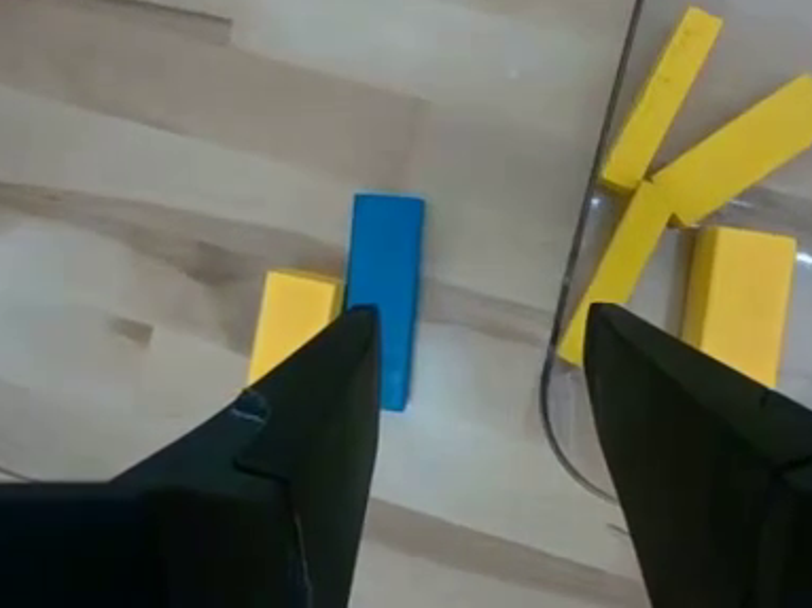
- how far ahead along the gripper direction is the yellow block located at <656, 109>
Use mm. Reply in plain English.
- Along where the gripper points, the separation between its tips and the yellow block located at <656, 109> is 173 mm.
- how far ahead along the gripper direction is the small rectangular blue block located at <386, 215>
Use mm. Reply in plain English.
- Along where the gripper points, the separation between its tips and the small rectangular blue block located at <386, 215> is 178 mm.
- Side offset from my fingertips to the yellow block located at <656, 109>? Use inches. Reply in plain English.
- Lining my fingers up with the yellow block located at <656, 109> takes a sideways move of 3.0 in right.
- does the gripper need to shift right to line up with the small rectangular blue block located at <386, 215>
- No.
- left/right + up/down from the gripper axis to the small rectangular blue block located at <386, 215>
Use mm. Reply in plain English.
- To center the small rectangular blue block located at <386, 215> on the tool axis, the gripper moves 31 mm left and 44 mm down.
